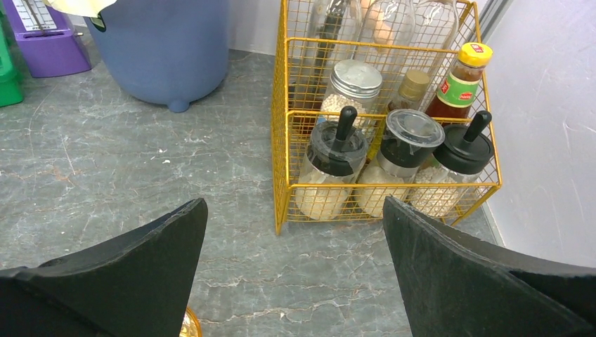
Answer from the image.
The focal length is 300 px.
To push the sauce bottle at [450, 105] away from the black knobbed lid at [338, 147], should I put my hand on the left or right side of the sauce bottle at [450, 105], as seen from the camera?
Left.
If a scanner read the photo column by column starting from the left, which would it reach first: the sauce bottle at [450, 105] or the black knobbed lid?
The black knobbed lid.
